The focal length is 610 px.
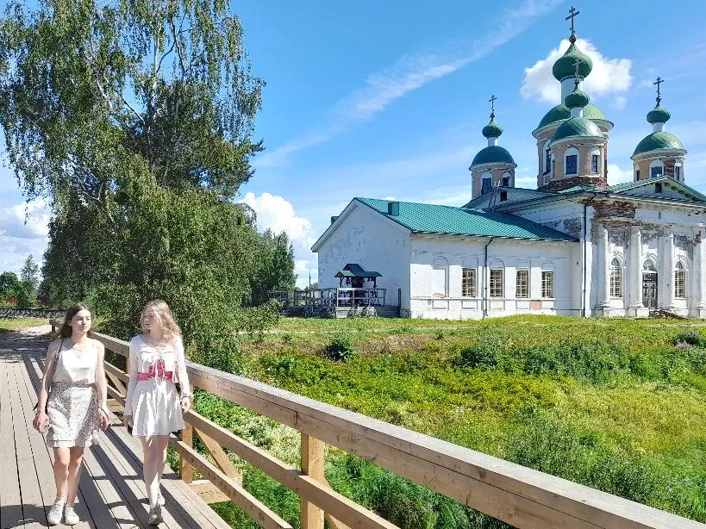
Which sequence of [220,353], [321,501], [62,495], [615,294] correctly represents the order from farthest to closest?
[615,294] → [220,353] → [62,495] → [321,501]

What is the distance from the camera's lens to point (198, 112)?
19.0 metres

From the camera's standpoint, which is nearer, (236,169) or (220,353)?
(220,353)

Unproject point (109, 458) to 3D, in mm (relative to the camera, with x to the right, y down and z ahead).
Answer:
(-2289, 1824, 5682)

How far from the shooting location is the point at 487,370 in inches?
634

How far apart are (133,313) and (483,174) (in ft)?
115

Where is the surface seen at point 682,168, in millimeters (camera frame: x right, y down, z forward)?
(23294, -6797, 43252)

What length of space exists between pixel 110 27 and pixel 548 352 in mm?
15950

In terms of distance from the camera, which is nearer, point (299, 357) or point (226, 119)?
point (299, 357)

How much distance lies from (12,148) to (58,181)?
1.61 m

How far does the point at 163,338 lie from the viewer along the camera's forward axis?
4.21m

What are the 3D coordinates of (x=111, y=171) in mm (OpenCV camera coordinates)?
(-6874, -2661, 17249)

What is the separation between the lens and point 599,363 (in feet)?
56.5

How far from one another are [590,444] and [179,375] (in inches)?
282

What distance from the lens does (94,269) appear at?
59.2 ft

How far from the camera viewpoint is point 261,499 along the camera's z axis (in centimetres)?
598

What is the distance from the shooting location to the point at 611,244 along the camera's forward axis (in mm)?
35110

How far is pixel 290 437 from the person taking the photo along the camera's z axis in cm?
857

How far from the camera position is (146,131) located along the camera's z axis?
19.2 meters

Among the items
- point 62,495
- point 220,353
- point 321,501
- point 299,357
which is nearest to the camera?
point 321,501

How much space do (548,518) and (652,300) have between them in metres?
39.9

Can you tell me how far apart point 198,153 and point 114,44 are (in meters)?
4.00

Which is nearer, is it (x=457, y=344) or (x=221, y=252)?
(x=221, y=252)
